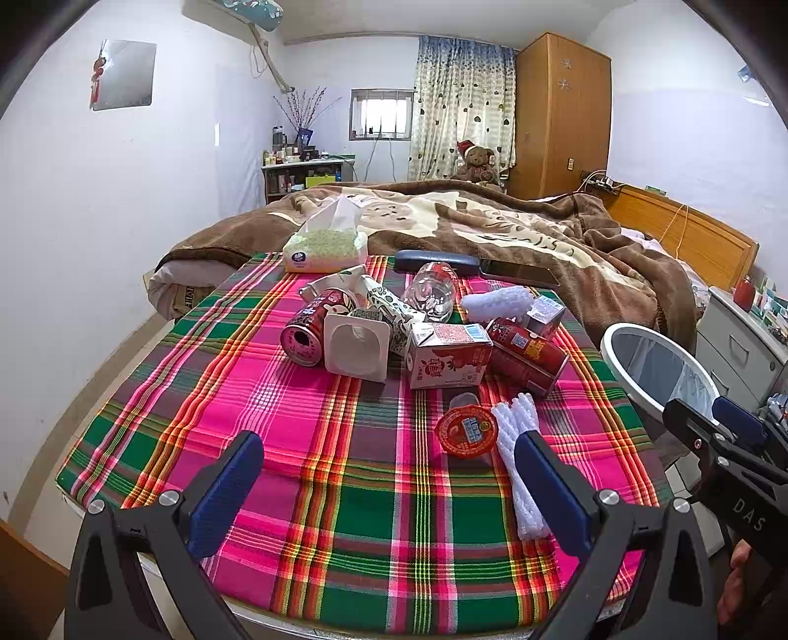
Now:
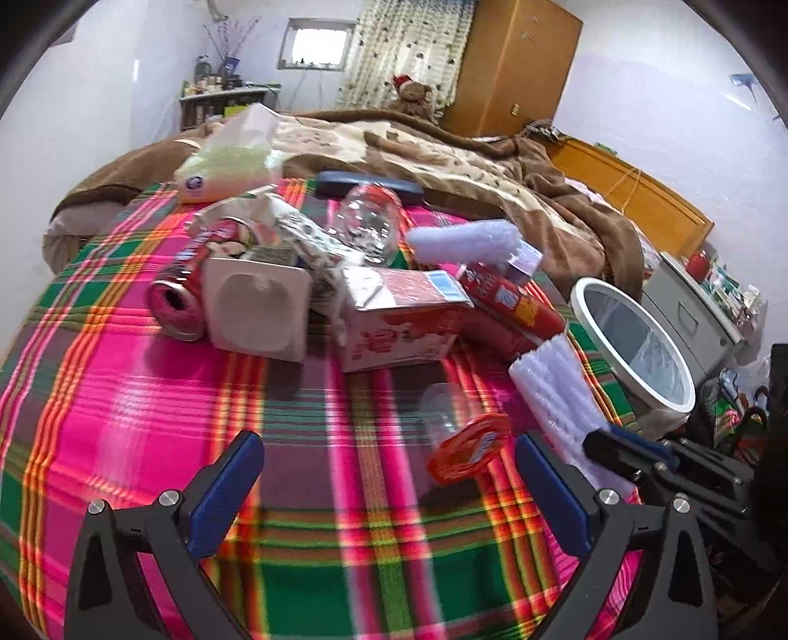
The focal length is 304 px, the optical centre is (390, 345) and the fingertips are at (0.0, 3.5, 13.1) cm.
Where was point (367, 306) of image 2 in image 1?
[423, 344]
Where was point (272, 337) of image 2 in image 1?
[365, 366]
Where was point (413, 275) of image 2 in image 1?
[455, 327]
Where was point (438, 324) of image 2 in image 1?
[471, 358]
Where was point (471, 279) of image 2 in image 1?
[495, 329]
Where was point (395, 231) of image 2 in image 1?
[452, 298]
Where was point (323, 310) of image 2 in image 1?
[400, 352]
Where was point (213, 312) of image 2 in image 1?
[327, 348]
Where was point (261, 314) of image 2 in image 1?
[359, 350]
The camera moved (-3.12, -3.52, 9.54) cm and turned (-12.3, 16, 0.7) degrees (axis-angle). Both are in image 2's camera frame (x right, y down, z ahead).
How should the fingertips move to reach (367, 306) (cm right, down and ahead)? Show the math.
Match in image 1: (423, 344)
Lens distortion: small
Without the rotation = (423, 344) rotated by (12.3, -16, -0.7) degrees = (336, 277)
Parallax in x = 336 - 367 = -31 px
Pixels from centre = 336 - 390 = -54 px
Depth = (focal length · move right - pixels from centre · move ahead) / parallax = (304 · (-3.12) - (-54) · 9.54) / (-31) = (-948.48 - (-515.16)) / (-31) = -433.32 / (-31) = 14.0 cm
Right of the camera = (x - centre x) · depth / focal length = (367 - 390) · 14.0 / 304 = -1.1 cm
Down from the camera = (y - centre y) · depth / focal length = (306 - 345) · 14.0 / 304 = -1.8 cm
Offset = (right, down, depth) - fingertips = (-1.1, -1.8, 14.0) - (0.0, 3.5, 13.1) = (-1.1, -5.3, 0.9) cm
Between the fingers? no
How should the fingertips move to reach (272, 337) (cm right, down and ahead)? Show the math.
Match in image 1: (365, 366)
Lens distortion: small
Without the rotation = (365, 366) rotated by (12.3, -16, -0.7) degrees = (274, 300)
Parallax in y = 300 - 337 = -37 px
Pixels from centre = 300 - 345 = -45 px
Depth = (focal length · move down - pixels from centre · move ahead) / parallax = (304 · (-3.52) - (-45) · 9.54) / (-37) = (-1070.08 - (-429.3)) / (-37) = -640.78 / (-37) = 17.3 cm
Right of the camera ≈ -7.1 cm
Down from the camera ≈ -0.5 cm
Offset = (right, down, depth) - fingertips = (-7.1, -0.5, 17.3) - (0.0, 3.5, 13.1) = (-7.1, -4.0, 4.2) cm
Between the fingers? no
